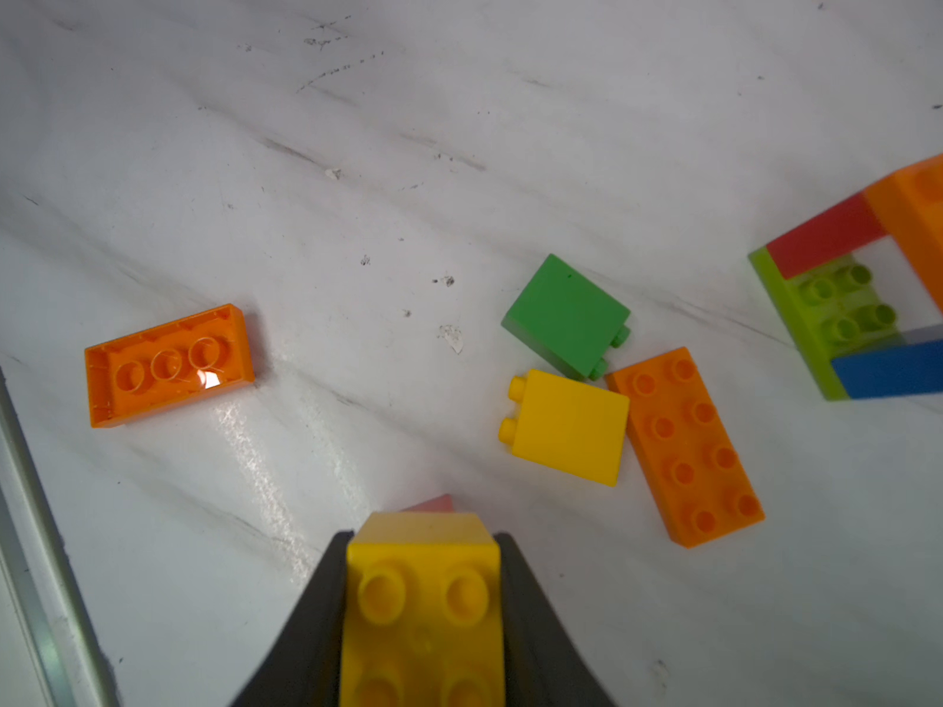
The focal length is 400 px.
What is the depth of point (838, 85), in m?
0.190
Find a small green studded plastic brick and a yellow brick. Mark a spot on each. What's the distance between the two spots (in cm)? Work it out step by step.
Small green studded plastic brick: pixel (566, 317), depth ≈ 15.5 cm
Yellow brick: pixel (420, 654), depth ≈ 7.1 cm
Difference in the image plane ≈ 8.3 cm
Depth difference = 15.5 - 7.1 = 8.4 cm
Total distance = √(difference in the image plane² + depth difference²) = √(8.3² + 8.4²) = 11.8 cm
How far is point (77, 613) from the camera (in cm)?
15.6
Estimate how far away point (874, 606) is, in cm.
14.5
